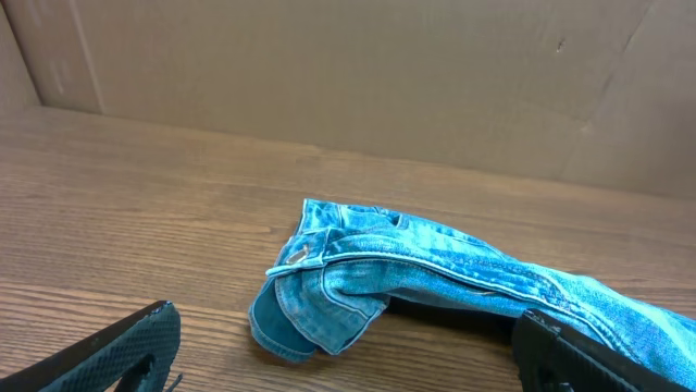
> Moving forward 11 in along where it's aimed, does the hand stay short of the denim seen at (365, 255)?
No
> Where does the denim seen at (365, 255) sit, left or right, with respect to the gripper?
Easy: right.
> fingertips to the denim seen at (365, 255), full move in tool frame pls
You'd move 0.5 in to the right, 2.6 in down and 4.9 in forward.
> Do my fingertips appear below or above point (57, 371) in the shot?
The fingertips appear above point (57, 371) in the shot.
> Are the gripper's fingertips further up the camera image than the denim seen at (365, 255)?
No.
